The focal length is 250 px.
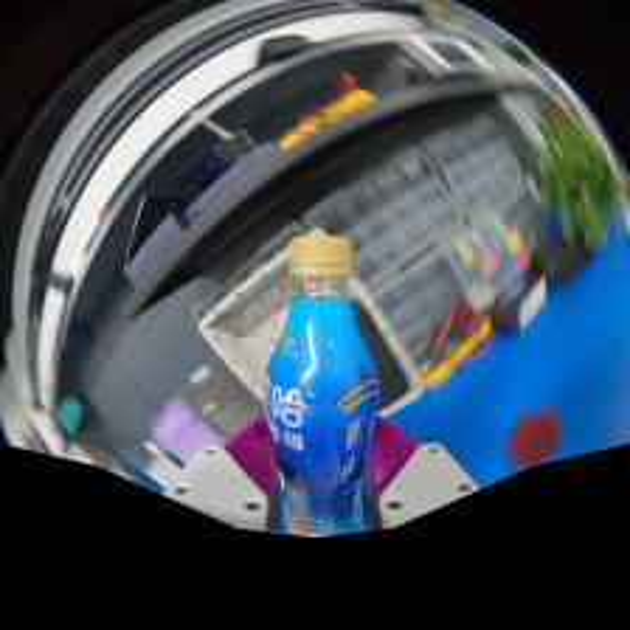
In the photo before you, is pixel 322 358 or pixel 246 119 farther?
pixel 246 119

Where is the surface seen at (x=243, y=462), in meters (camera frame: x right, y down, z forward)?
(-0.030, 0.061, 0.084)

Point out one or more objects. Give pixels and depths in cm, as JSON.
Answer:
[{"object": "yellow cap", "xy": [324, 257], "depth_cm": 9.2}]

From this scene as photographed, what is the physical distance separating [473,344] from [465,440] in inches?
7.40

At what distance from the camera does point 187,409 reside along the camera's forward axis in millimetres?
487

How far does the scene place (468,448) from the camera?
263mm

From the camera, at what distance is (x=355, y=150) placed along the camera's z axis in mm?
474

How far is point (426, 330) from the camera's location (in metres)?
0.489

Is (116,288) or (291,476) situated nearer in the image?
(291,476)

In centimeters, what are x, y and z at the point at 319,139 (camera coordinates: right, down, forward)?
(0.3, -21.0, 24.1)

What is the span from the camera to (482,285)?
1.296 ft

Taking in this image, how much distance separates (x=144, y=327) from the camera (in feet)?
2.137

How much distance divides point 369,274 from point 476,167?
357mm

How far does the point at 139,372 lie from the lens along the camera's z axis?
0.713 meters

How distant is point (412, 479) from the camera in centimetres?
6.9

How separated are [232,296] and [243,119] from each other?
1.480 ft

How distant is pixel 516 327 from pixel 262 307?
482 millimetres

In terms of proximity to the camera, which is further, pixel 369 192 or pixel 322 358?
pixel 369 192
